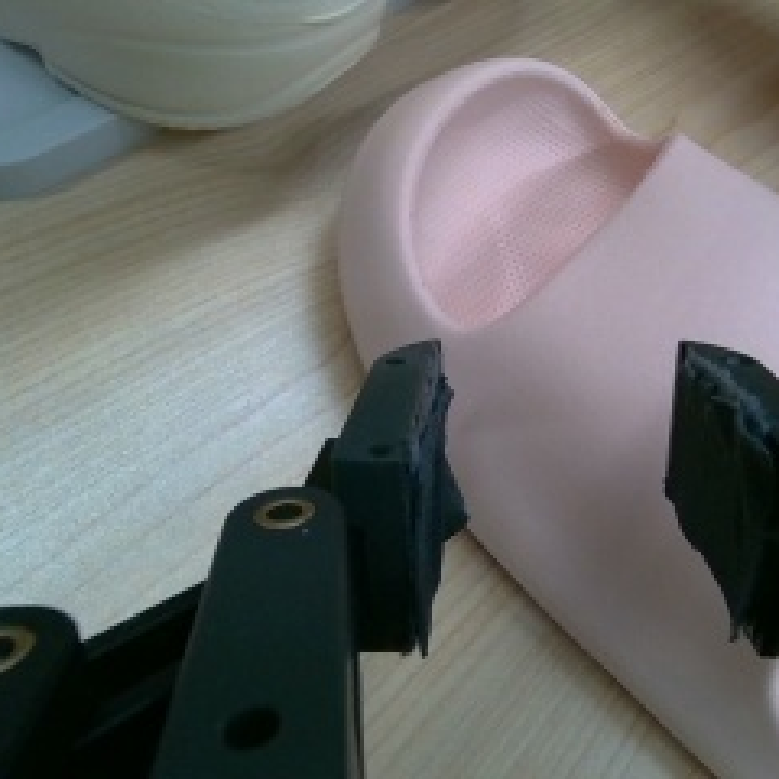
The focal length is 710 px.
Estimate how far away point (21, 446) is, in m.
0.142
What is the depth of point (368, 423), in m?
0.083
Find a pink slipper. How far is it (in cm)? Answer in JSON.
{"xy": [611, 274], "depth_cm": 14.7}
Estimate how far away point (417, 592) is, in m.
0.078
